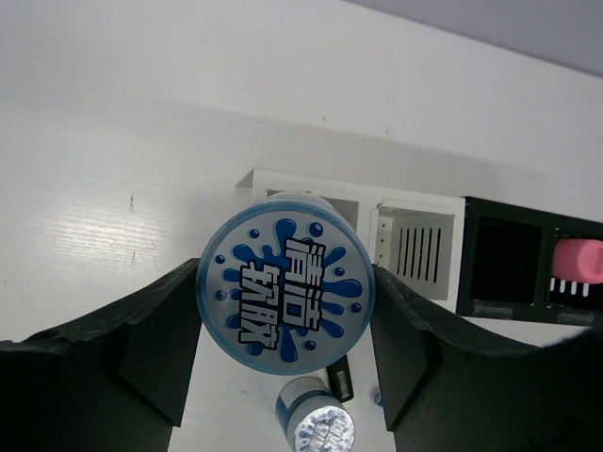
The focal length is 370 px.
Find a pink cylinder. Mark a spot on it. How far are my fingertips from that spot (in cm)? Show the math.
Where the fingertips would meet: pixel (286, 270), depth ≈ 14.9 cm
Pink cylinder: pixel (578, 256), depth ≈ 34.0 cm
Ahead = object depth - fingertip depth = 34.0 - 14.9 = 19.1 cm
Right of the fingertips ≈ 26.4 cm
Down from the fingertips ≈ 0.9 cm
Total distance = √(ahead² + right² + down²) = √(19.1² + 26.4² + 0.9²) = 32.6 cm
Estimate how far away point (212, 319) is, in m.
0.13
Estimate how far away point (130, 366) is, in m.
0.08
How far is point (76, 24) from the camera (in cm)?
35.2
